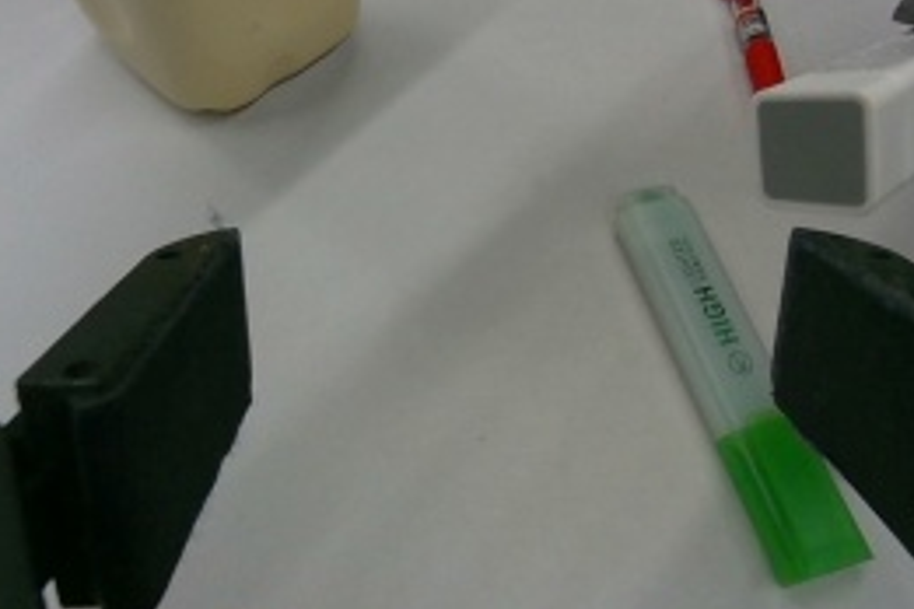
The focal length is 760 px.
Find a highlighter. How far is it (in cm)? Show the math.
Location: (733, 369)
Endpoints: (635, 190), (826, 572)
Size in pixels = √((826 − 635)² + (572 − 190)²) = 427 px
Actual size ≈ 11.9 cm
Depth = focal length × actual size / size in pixels = 760 × 11.9 / 427 = 21.2 cm
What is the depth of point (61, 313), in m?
0.229
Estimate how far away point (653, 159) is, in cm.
27.4
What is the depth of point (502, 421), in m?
0.218
